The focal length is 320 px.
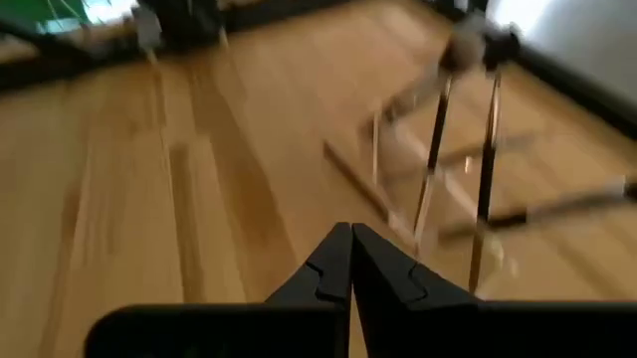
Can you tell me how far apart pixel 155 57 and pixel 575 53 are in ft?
1.829

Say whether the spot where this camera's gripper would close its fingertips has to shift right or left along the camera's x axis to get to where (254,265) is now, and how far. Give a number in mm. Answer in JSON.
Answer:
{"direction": "left", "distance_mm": 65}

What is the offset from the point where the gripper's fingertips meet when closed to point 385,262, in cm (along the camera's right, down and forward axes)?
(0.4, 0.1, -3.4)

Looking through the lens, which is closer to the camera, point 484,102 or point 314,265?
point 314,265

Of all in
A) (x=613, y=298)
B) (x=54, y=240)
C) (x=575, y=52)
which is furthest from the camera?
(x=575, y=52)

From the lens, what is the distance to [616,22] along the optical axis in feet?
1.402

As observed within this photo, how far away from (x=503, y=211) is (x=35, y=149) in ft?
1.603

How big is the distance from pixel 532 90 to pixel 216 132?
34.8 centimetres

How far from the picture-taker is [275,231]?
0.872 ft

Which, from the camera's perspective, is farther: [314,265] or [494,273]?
[494,273]

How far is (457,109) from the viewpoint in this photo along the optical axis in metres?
0.340

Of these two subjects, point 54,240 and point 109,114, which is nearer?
point 54,240

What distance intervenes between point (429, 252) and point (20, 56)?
0.621 meters

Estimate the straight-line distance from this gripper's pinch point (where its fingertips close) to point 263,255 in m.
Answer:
0.160

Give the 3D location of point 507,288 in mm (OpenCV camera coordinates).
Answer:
(124, 75, 218)

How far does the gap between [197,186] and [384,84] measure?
0.780ft

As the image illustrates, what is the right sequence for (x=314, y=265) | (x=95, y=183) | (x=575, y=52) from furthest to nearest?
(x=575, y=52) > (x=95, y=183) > (x=314, y=265)

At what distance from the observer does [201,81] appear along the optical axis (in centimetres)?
42.3

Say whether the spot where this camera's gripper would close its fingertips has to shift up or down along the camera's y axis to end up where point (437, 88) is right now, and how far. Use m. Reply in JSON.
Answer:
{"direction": "up", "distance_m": 0.084}

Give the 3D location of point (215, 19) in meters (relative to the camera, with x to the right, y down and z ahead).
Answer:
(-0.162, -0.238, 0.476)

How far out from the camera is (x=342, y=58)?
426mm

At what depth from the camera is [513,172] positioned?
281mm

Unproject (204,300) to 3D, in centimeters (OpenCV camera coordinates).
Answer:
(-8.7, 8.8, 23.3)

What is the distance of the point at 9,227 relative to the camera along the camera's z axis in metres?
0.294

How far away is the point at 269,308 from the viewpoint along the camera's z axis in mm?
35

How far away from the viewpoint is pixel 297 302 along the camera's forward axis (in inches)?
2.25

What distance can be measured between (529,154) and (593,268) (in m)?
0.110
